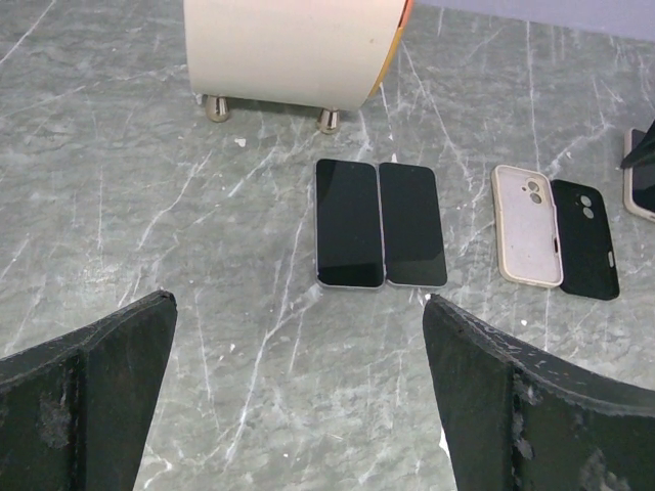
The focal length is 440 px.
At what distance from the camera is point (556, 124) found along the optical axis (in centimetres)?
62.1

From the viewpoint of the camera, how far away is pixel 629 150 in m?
0.63

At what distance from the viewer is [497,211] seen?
52.3 centimetres

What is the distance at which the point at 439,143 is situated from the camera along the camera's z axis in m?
0.55

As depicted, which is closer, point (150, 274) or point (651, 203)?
point (150, 274)

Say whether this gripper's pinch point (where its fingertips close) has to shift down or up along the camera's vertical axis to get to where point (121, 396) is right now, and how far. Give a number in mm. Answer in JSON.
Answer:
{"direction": "down", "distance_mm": 19}

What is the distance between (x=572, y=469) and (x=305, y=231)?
40.0 cm

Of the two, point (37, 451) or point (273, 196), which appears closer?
point (37, 451)

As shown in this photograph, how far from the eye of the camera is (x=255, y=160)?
0.48m

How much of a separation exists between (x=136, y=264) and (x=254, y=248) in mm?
110

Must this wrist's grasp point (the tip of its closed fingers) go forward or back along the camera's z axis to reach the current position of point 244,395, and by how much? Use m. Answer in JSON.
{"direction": "forward", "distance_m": 0.230}

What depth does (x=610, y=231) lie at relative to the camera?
565 millimetres

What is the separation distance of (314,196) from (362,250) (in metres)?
0.08

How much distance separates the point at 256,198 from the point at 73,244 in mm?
176

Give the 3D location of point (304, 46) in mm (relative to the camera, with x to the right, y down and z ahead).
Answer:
(-19, -162, 359)

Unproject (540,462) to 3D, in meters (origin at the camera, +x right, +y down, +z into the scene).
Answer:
(0.034, 0.035, 0.071)

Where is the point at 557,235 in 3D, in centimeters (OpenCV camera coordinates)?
(27.2, -1.2, 52.8)

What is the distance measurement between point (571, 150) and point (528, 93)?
102 millimetres

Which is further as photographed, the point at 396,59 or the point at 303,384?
the point at 396,59

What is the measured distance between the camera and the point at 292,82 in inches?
15.75

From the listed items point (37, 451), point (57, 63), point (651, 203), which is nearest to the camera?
point (37, 451)

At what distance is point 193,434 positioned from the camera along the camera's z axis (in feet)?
1.17

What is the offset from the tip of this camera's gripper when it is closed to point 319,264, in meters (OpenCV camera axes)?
(0.002, 0.000, 0.290)

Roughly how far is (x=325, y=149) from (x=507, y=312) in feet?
0.88

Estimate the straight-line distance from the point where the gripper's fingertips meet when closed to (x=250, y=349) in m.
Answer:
0.27

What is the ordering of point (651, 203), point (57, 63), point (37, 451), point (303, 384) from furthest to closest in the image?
1. point (651, 203)
2. point (57, 63)
3. point (303, 384)
4. point (37, 451)

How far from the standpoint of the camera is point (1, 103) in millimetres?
429
